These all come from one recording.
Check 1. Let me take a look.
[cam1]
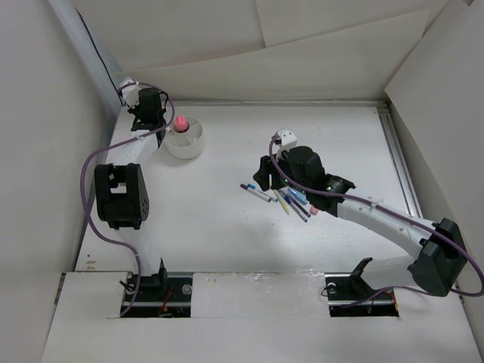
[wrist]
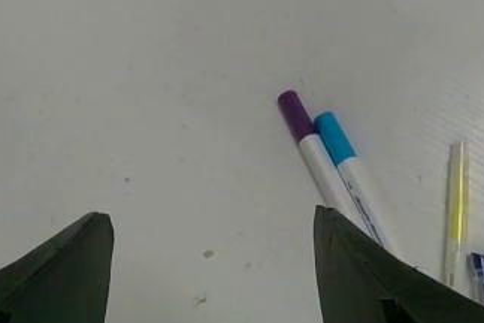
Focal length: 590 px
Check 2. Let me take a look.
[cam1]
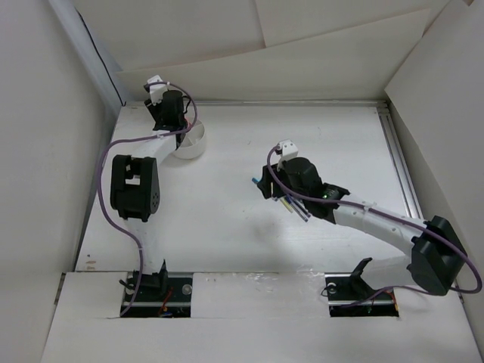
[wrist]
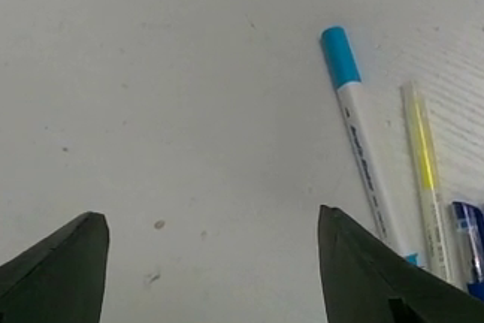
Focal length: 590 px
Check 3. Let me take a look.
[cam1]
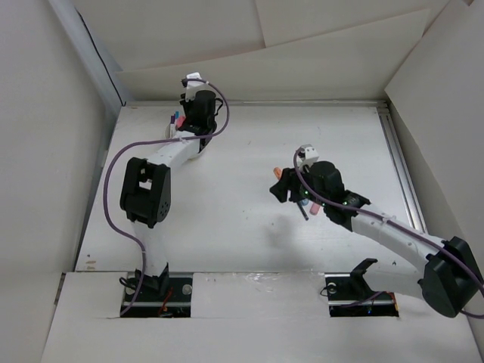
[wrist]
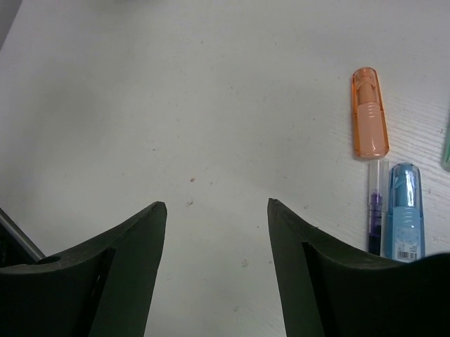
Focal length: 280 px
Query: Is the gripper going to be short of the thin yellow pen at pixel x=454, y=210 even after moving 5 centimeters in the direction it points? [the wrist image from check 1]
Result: Yes
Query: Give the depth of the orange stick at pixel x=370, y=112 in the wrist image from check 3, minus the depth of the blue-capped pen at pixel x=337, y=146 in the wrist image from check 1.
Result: -9.0 centimeters
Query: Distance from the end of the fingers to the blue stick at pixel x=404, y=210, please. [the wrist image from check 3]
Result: 16.4 centimeters
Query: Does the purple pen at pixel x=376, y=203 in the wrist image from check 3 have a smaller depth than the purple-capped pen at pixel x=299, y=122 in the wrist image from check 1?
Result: Yes
